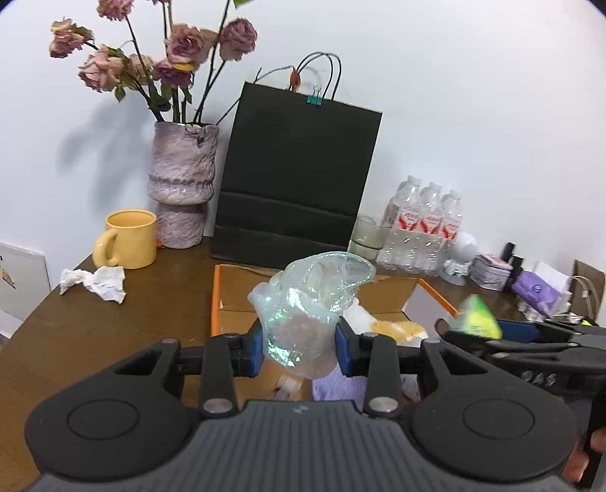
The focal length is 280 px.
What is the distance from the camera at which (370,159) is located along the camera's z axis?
1.559ft

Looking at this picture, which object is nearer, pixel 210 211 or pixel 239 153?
pixel 239 153

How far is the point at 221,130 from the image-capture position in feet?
1.705

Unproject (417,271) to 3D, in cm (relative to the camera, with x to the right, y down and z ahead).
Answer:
(29.6, 4.3, 67.5)

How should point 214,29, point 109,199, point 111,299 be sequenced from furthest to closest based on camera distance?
point 109,199, point 214,29, point 111,299

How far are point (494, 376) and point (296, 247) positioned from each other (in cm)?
47.8

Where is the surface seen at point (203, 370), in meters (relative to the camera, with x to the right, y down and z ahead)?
(-0.028, 0.034, 0.074)

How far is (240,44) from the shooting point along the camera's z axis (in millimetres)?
329

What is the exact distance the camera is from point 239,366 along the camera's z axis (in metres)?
0.095

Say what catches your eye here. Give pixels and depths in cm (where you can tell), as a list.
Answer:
- glass (367, 236)
- crumpled clear iridescent plastic wrapper (311, 302)
- yellow mug (129, 238): 39.4 cm
- crumpled white tissue (98, 281): 34.0 cm
- black paper bag (296, 182): 48.9 cm

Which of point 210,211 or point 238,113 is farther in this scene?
point 210,211

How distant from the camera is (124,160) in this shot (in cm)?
53.4

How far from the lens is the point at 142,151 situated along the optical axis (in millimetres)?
532

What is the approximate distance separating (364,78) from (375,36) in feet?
0.367

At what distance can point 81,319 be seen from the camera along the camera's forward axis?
11.03 inches

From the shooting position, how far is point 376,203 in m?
0.639

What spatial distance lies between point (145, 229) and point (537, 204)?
3.505ft

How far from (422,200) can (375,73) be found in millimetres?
312
